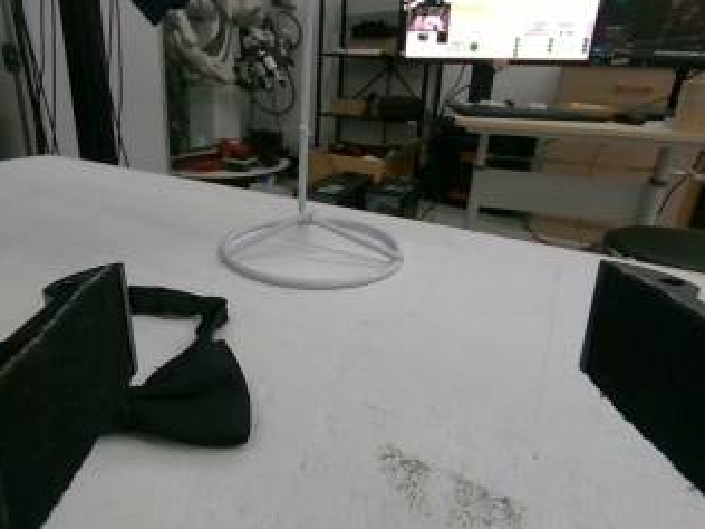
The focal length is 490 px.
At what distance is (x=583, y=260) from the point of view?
39.6 cm

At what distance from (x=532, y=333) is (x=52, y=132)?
150.5 cm

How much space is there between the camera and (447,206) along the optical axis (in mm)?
2917

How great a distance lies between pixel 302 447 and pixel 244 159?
2.952 m

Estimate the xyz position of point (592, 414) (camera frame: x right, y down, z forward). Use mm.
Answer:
(102, 64, 217)

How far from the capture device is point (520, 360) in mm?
252

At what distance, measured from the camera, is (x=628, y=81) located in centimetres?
215.8

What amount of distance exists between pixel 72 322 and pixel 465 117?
144.8 cm

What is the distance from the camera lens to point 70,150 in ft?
4.895

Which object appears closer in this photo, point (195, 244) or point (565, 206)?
point (195, 244)

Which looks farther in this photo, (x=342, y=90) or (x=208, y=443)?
(x=342, y=90)

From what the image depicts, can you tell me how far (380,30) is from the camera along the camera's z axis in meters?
2.965

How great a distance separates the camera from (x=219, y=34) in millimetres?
2858

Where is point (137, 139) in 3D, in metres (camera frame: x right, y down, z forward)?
(-1.124, -0.652, 2.422)

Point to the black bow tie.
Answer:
(184,387)

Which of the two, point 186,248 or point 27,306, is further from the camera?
point 186,248

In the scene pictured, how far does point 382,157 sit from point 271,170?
2.248 feet

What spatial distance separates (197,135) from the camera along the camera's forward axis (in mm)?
3104
